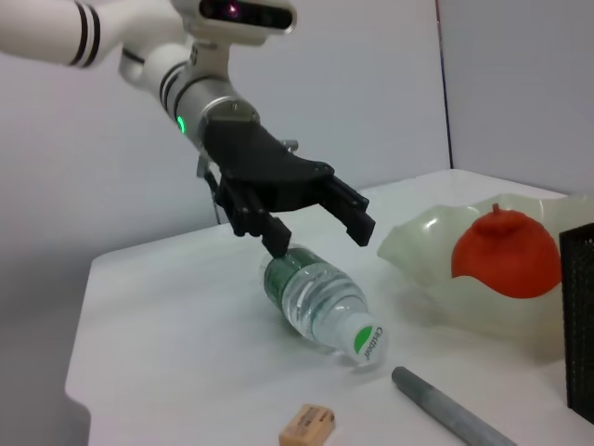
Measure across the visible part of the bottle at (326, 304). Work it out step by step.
Real span: about 5.7 cm
Opposite edges: (299, 332), (351, 280)
Span in the image = sqrt((351 - 299)^2 + (332 - 280)^2) = 74 px
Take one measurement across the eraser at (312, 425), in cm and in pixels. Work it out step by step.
Real span: about 2.9 cm
Opposite edges: (288, 425), (335, 425)
Span in the image = 335 - 288 = 47 px
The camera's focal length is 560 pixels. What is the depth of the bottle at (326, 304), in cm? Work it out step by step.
Distance = focal length * real span / span in the image = 560 * 5.7 / 74 = 43.1 cm
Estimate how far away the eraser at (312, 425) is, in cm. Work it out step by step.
Distance = focal length * real span / span in the image = 560 * 2.9 / 47 = 34.6 cm
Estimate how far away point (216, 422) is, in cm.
37.7
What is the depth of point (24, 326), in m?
0.837
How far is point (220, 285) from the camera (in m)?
0.619
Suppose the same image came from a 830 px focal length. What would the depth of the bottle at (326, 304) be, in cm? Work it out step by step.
Distance = focal length * real span / span in the image = 830 * 5.7 / 74 = 63.9 cm
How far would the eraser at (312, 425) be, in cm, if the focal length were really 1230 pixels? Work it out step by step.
Distance = focal length * real span / span in the image = 1230 * 2.9 / 47 = 75.9 cm
